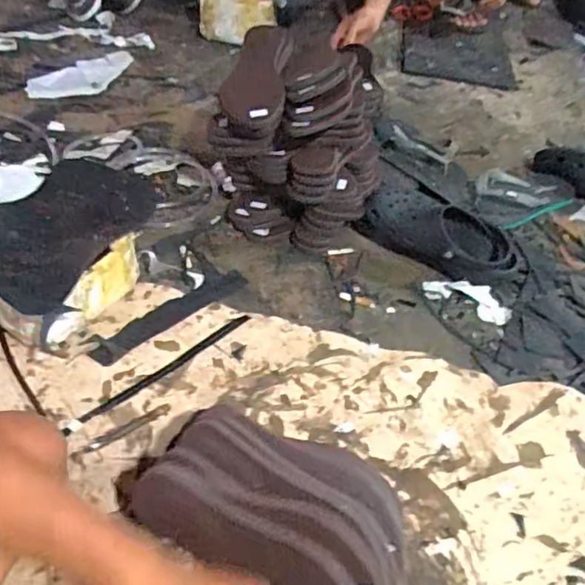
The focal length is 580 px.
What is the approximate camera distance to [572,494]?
672mm

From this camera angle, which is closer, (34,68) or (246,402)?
(246,402)

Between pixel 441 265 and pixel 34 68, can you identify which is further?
pixel 34 68

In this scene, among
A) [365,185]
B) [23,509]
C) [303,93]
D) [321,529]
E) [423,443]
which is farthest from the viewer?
[365,185]

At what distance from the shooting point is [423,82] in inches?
54.71

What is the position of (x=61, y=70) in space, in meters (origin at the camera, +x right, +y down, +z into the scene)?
(-0.516, -0.496, 1.291)

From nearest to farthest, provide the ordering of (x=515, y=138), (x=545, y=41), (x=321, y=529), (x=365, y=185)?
(x=321, y=529)
(x=365, y=185)
(x=515, y=138)
(x=545, y=41)

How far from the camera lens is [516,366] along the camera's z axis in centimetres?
79.4

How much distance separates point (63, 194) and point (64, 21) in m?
1.020

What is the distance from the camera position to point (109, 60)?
1367 mm

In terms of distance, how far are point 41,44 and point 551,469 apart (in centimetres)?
145.0

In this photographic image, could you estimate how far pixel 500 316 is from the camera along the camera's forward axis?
85.6cm

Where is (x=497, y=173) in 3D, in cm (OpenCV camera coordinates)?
(38.1, -22.1, 107.3)

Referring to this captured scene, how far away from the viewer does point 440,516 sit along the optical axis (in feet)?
2.112

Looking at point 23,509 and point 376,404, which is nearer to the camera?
point 23,509

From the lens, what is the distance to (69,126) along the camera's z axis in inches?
46.48

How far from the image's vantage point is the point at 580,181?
107.8 cm

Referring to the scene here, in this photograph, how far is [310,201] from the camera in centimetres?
92.0

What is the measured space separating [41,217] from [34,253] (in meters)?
0.061

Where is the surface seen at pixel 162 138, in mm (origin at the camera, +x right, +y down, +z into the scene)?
(-254, -300, 1128)

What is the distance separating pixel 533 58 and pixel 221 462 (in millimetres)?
1448

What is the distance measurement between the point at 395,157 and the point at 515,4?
1022 mm

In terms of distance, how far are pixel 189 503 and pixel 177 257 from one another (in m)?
0.461
